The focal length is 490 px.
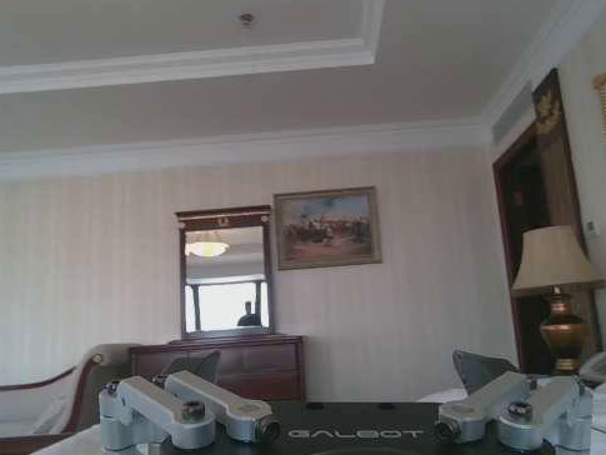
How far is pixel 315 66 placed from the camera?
2975 mm

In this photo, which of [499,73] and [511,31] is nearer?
[511,31]

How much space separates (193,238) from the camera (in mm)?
3710

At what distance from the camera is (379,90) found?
10.835ft

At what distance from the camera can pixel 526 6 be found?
2.552 meters

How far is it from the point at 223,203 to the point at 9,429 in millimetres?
2054

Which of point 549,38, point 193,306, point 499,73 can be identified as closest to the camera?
point 549,38

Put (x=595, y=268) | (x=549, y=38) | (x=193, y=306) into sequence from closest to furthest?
(x=595, y=268), (x=549, y=38), (x=193, y=306)

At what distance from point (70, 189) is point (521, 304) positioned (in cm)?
347.8

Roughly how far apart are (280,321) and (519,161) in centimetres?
202.8

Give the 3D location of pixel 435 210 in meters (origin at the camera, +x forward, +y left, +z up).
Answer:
(3.710, -1.008, 0.127)

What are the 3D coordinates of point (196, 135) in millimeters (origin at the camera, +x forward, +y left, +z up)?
(3791, 808, 699)

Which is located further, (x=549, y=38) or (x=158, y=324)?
(x=158, y=324)

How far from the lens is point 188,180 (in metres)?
3.842

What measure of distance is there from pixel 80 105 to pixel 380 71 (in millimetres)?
1942

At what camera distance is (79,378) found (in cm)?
287.6

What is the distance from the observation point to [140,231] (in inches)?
148.36

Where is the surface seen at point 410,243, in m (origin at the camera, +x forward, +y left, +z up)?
(3.666, -0.809, -0.119)

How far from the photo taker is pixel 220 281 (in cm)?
363.9

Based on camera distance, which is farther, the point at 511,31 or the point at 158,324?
the point at 158,324

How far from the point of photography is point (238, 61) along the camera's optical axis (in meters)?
2.981

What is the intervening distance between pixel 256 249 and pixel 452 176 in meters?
1.600

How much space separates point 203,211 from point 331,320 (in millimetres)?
1253
